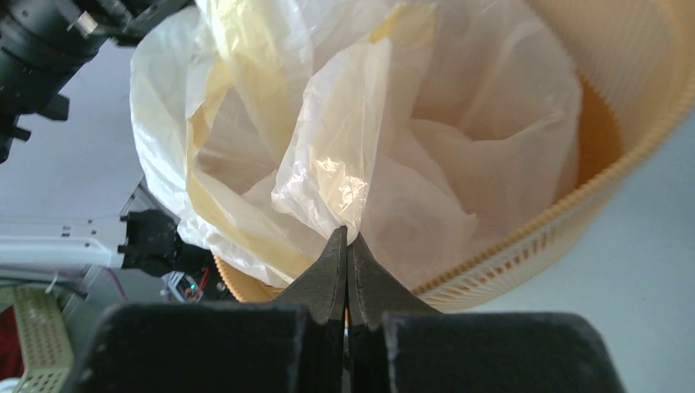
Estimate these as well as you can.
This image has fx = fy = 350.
Q1. Quick one: depth of the spot at pixel x=556, y=284? Tell me briefly.
A1. In camera coordinates, the spot at pixel x=556, y=284 has a depth of 36.8 cm.

Q2. Not the pixel distance, the real one: how far is the spot at pixel x=556, y=284 from the spot at pixel x=8, y=277? Tell me briefly.
A2. The distance from the spot at pixel x=556, y=284 to the spot at pixel x=8, y=277 is 92.5 cm.

Q3. What distance is the bag seen at x=328, y=180 from the camera at? Tell me briefly.
A3. In camera coordinates, the bag seen at x=328, y=180 has a depth of 13.7 cm.

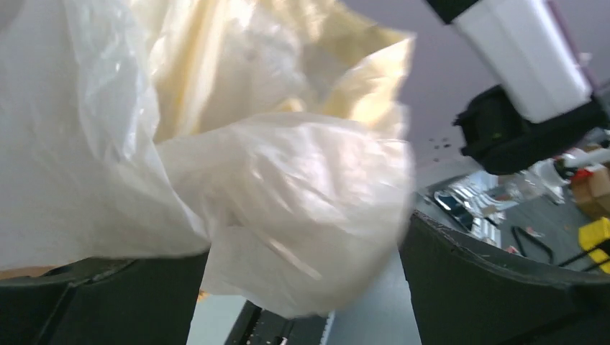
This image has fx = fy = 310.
Q4. Quick one: depth of the spot at pixel x=480, y=228? Tell me briefly.
A4. In camera coordinates, the spot at pixel x=480, y=228 has a depth of 92.3 cm.

Q5. Not the pixel distance, the real one: how far is the spot at pixel x=493, y=39 from the spot at pixel x=480, y=228? Tell me briefly.
A5. The distance from the spot at pixel x=493, y=39 to the spot at pixel x=480, y=228 is 81.4 cm.

Q6. What distance is the spot at pixel x=557, y=49 from the camera at? Tell me briefly.
A6. In camera coordinates, the spot at pixel x=557, y=49 has a depth of 26.2 cm.

